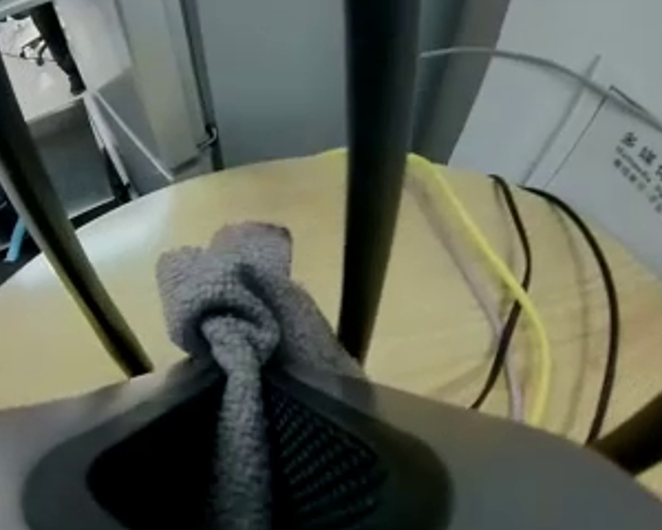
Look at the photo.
Is it point 455,297 or point 292,374 that's closer to the camera?

point 292,374

How much farther off is point 312,45 than point 310,380 (meters)?

0.188 m

I'm trying to tell which is farther from the camera, point 294,71 or point 151,350.

point 294,71

